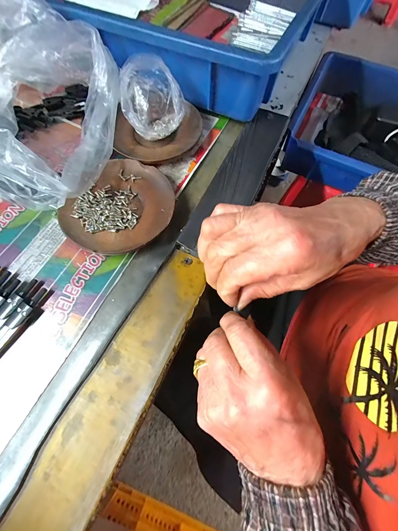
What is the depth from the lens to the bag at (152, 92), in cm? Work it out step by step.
Edge pixels: (151, 54), (151, 141)
True size across the line of sight ≈ 10.1 cm
Size in pixels = 141 − 54 = 87 px
Focal length ≈ 240 px
Distance = focal length × true size / size in pixels = 240 × 10.1 / 87 = 27.9 cm
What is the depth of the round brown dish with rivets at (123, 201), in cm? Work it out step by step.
Edge pixels: (81, 247), (162, 172)
True size across the line of sight ≈ 11.5 cm
Size in pixels = √((162 − 81)² + (247 − 172)²) = 110 px
Distance = focal length × true size / size in pixels = 240 × 11.5 / 110 = 25.1 cm
